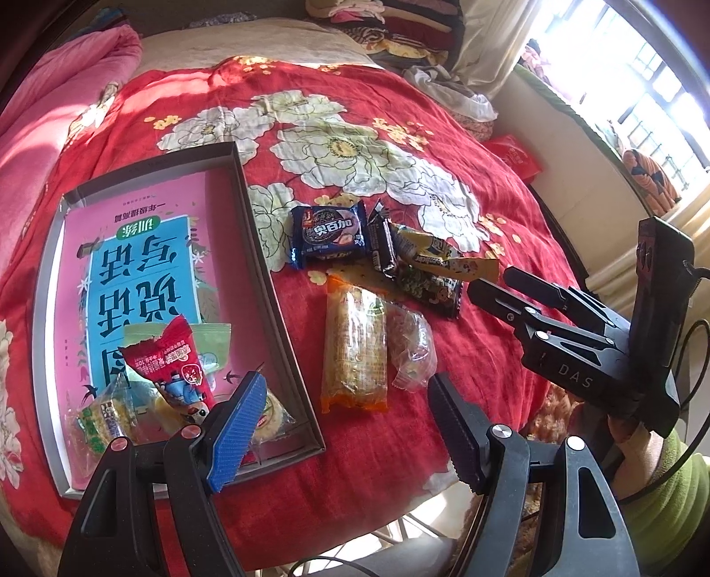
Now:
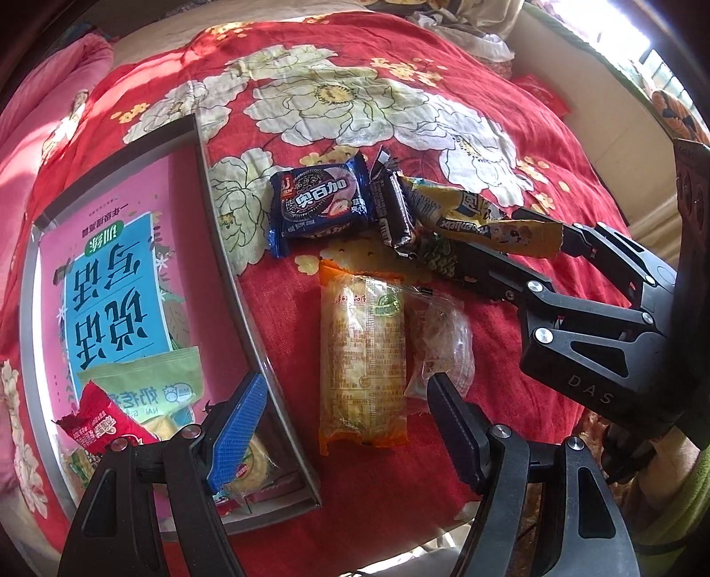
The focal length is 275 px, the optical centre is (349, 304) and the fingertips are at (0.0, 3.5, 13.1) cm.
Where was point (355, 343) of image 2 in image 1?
[354, 330]
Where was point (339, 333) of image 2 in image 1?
[343, 322]
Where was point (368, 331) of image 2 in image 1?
[362, 324]
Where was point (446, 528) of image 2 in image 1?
[418, 498]
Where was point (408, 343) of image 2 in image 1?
[388, 338]
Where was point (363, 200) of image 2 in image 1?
[363, 236]
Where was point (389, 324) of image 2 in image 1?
[376, 321]
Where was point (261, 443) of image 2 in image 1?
[279, 399]
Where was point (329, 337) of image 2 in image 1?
[334, 327]
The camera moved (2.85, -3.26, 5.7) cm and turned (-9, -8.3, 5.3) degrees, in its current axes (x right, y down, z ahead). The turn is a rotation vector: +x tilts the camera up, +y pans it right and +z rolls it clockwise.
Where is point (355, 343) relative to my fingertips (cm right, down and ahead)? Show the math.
In image 1: (354, 330)
Lens distortion: small
With the camera's turn undone = (354, 330) rotated by (9, 8.3, -5.3) degrees = (395, 284)
Parallax in y = 284 - 343 = -59 px
Pixels from centre = 284 - 304 = -20 px
Depth = (focal length × move down - pixels from centre × move ahead) / parallax = (275 × (-3.26) - (-20) × 5.7) / (-59) = (-896.5 - (-114)) / (-59) = -782.5 / (-59) = 13.3 cm
Right of the camera = (x - centre x) × depth / focal length = (355 - 349) × 13.3 / 275 = 0.3 cm
Down from the camera = (y - centre y) × depth / focal length = (343 - 304) × 13.3 / 275 = 1.9 cm
From the fingertips = (right, down, depth) - fingertips = (0.3, 1.9, 13.3) - (0.0, 3.5, 13.1) = (0.3, -1.6, 0.2) cm
Between the fingers? maybe
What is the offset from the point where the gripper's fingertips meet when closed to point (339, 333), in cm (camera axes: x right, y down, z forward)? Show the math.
In image 1: (343, 322)
Lens distortion: small
With the camera's turn undone = (343, 322) rotated by (9, 8.3, -5.3) degrees = (383, 277)
Parallax in y = 277 - 333 = -56 px
Pixels from centre = 277 - 304 = -27 px
Depth = (focal length × move down - pixels from centre × move ahead) / parallax = (275 × (-3.26) - (-27) × 5.7) / (-56) = (-896.5 - (-153.9)) / (-56) = -742.6 / (-56) = 13.3 cm
Right of the camera = (x - centre x) × depth / focal length = (339 - 349) × 13.3 / 275 = -0.5 cm
Down from the camera = (y - centre y) × depth / focal length = (333 - 304) × 13.3 / 275 = 1.4 cm
From the fingertips = (right, down, depth) - fingertips = (-0.5, 1.4, 13.3) - (0.0, 3.5, 13.1) = (-0.5, -2.1, 0.2) cm
Between the fingers? no
